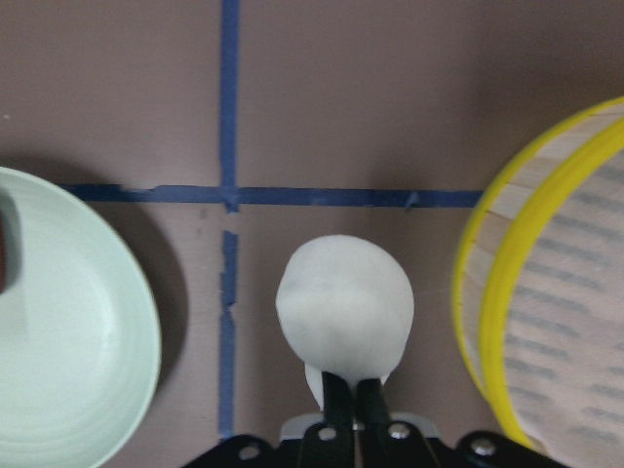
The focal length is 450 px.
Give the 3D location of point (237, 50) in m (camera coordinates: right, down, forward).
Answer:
(-0.042, -0.102, 0.248)

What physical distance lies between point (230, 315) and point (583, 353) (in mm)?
202

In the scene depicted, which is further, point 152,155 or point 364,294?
point 152,155

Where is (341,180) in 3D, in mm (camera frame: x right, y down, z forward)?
(16, -32, 260)

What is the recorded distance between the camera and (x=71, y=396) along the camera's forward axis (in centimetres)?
28.6

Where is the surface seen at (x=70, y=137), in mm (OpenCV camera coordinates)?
(-141, -56, 260)

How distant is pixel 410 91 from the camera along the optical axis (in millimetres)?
250

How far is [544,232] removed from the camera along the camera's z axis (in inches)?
9.15

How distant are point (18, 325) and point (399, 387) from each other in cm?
24.0

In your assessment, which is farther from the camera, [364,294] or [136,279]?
[136,279]

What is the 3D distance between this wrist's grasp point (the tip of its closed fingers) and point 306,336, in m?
0.026

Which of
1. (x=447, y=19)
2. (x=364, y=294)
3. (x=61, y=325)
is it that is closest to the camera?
(x=364, y=294)

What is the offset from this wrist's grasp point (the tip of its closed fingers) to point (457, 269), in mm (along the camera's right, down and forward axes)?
(69, -38, 97)

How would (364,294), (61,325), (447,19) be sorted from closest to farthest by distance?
(364,294) < (447,19) < (61,325)

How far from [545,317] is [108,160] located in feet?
0.850

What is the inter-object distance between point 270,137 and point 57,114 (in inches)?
4.84

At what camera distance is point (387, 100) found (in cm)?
25.1

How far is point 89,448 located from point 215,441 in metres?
0.076

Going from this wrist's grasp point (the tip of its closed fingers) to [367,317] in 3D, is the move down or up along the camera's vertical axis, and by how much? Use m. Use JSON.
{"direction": "up", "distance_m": 0.030}

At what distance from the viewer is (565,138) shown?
0.738 ft

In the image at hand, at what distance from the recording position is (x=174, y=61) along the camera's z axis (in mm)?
250

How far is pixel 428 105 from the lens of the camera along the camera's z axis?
251 millimetres

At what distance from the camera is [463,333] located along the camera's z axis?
0.253 metres

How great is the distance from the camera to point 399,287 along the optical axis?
0.547 feet

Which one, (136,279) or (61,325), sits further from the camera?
(61,325)

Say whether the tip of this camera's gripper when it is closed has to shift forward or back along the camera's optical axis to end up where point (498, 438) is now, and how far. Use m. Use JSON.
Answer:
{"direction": "back", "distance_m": 0.053}

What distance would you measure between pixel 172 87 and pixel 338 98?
0.094 metres
